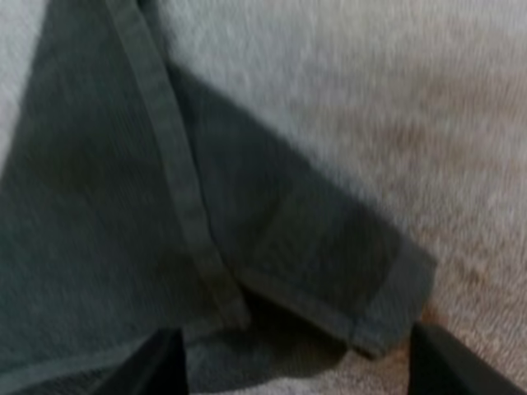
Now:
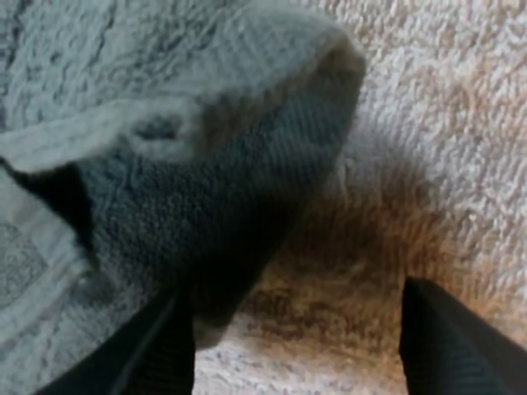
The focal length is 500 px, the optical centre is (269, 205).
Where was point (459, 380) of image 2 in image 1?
on the gripper
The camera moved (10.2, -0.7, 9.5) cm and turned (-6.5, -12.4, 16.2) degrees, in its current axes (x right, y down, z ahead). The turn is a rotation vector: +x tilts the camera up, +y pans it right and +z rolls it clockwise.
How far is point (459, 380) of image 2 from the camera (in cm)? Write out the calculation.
Same point in image 1: it moves with the camera, so can't triangulate
Depth by eye ≈ 9.0 cm
